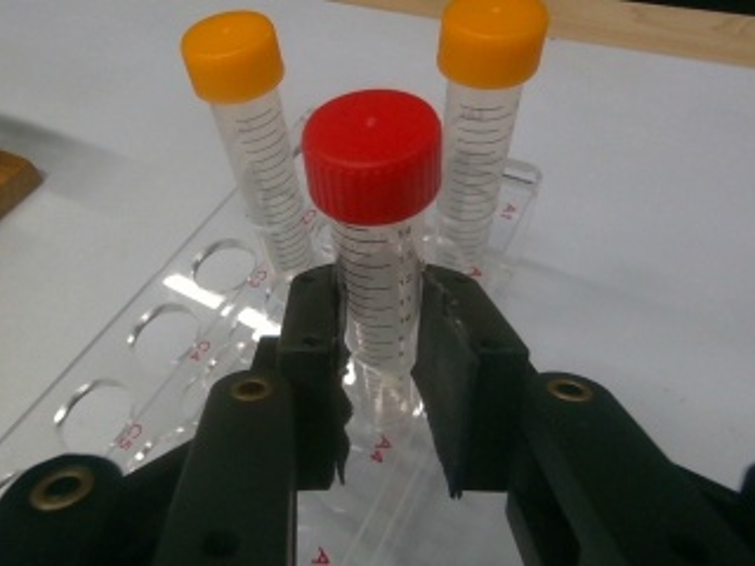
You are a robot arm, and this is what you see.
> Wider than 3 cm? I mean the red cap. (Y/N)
N
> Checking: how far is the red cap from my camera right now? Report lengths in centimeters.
6.2 cm
